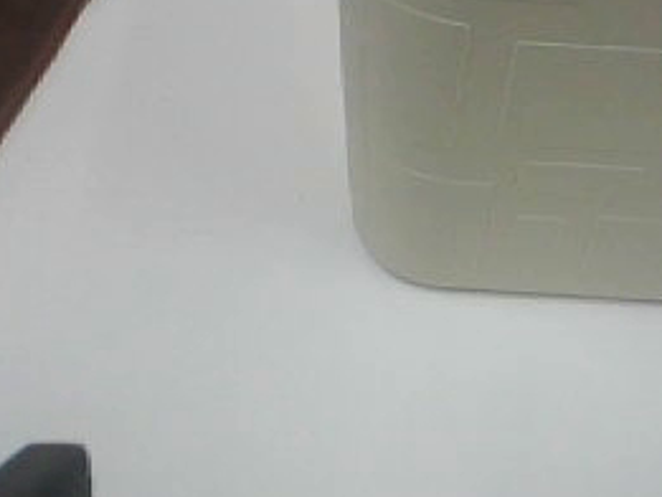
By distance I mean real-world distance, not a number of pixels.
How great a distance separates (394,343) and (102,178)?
12.4cm

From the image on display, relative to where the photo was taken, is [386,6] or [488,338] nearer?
[386,6]

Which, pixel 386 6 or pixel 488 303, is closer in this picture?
pixel 386 6

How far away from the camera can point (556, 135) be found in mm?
346

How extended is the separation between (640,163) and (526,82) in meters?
0.049

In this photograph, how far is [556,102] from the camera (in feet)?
1.096

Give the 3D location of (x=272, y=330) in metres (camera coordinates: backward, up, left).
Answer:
(-0.422, -0.027, 0.019)

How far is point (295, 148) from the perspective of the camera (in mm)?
469

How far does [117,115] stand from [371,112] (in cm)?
14.8

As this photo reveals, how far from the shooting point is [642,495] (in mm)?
387

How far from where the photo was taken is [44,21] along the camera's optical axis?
1.652 feet

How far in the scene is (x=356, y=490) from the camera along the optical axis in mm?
389

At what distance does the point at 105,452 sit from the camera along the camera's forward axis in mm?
397

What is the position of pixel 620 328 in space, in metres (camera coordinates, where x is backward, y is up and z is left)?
(-0.423, -0.027, -0.097)

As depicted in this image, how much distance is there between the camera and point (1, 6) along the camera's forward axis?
0.509 metres

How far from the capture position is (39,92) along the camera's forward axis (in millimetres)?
485

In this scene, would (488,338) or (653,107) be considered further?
(488,338)

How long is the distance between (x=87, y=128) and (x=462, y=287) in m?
0.153

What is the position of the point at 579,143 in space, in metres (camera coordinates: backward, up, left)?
(-0.348, 0.029, -0.069)

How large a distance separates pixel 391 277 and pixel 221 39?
0.131m

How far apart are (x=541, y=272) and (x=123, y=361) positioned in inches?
5.44
